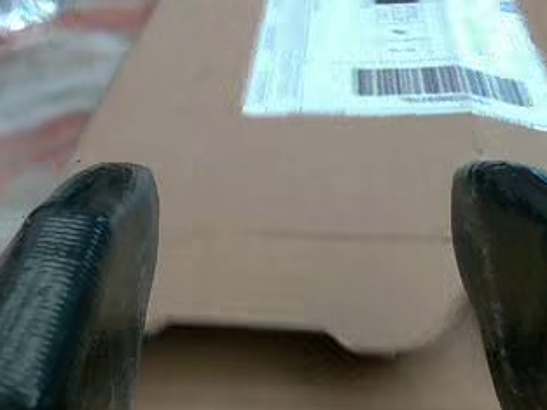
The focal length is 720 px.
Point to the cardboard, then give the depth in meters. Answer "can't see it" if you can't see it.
(388, 168), 0.17 m

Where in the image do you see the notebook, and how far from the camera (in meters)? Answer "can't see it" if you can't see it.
can't see it

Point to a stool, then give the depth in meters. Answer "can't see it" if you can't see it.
can't see it

